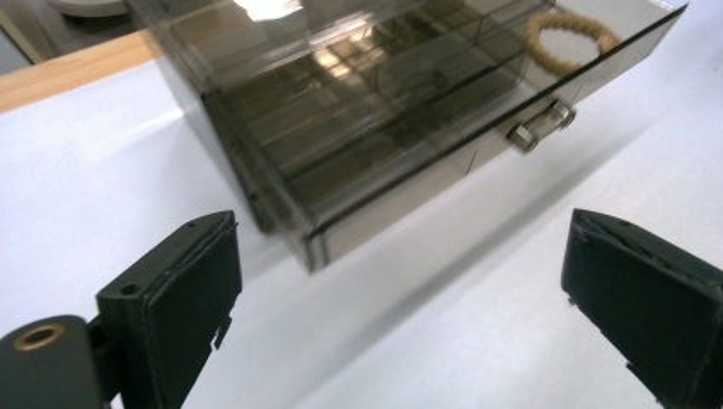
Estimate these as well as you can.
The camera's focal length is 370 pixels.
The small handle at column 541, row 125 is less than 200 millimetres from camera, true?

yes

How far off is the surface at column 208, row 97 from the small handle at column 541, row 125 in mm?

I'd say 141 millimetres.

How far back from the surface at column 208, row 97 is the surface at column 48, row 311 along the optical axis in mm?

47 millimetres behind.

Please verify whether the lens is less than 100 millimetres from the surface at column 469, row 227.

no

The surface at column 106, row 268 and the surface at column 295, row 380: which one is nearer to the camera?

The surface at column 295, row 380, it seems.

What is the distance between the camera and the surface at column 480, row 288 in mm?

It's about 205 millimetres away.

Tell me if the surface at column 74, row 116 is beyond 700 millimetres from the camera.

no

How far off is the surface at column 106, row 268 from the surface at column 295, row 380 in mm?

approx 132 millimetres

